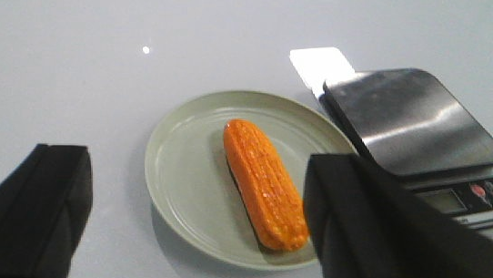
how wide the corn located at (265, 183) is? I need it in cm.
approx. 4.4 centimeters
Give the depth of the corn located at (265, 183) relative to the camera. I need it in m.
approx. 0.364 meters
